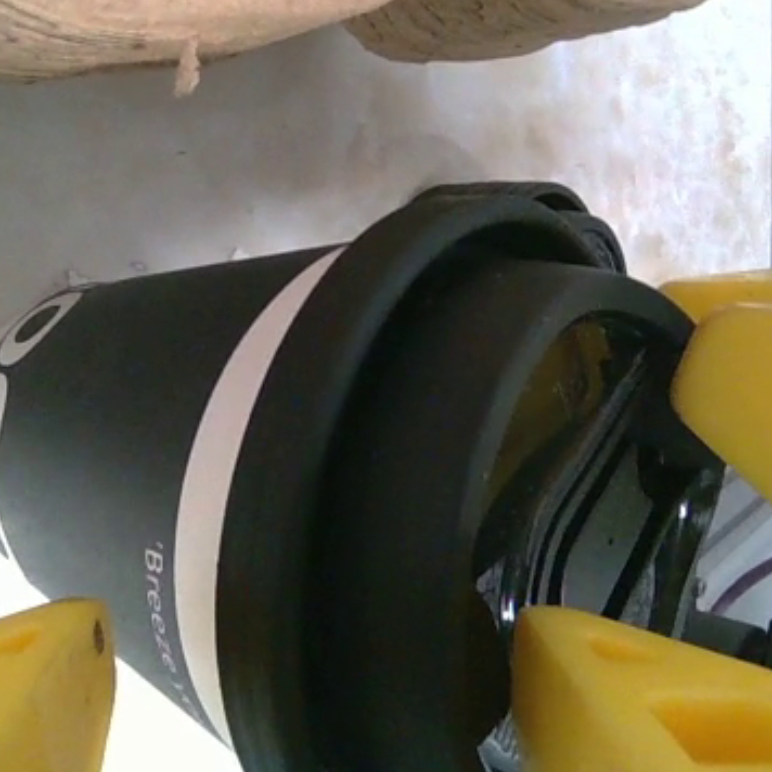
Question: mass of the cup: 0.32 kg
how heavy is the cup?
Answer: the cup's mass is given as 0.32 kg.

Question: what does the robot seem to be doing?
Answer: it looks like the gripper is reaching for or handling a lidded cup.

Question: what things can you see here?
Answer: there's a black cup with a lid and a pale stripe, yellow gripper fingers, and some tan rounded things along the top edge.

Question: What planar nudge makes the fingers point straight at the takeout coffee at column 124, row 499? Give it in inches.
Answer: 0.9 inches left / 0.3 inches up.

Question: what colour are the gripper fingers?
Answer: yellow

